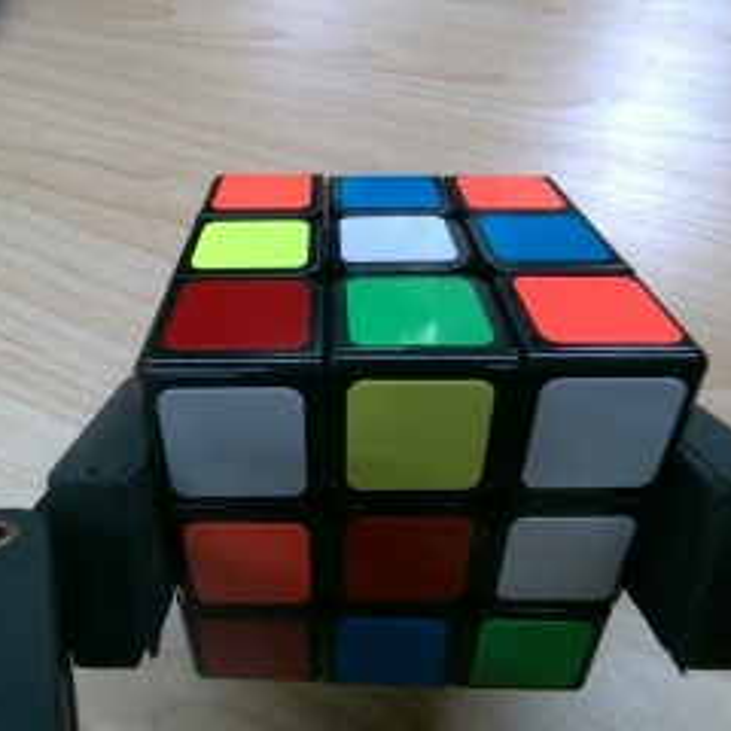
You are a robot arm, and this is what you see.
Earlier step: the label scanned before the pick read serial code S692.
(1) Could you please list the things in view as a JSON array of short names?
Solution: ["puzzle cube", "black gripper fingers", "wooden surface"]
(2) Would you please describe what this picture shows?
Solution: A scrambled 3x3 puzzle cube sits between two black gripper fingers, with a light wood-grain surface behind it.
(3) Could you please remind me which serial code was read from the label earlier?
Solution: Serial code S692
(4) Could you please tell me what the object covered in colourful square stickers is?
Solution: It is a Rubik's-style 3x3 puzzle cube.
(5) Check whether the width of the cube at (418, 443) is under 7 centimetres. Answer yes or no.
Solution: Yes
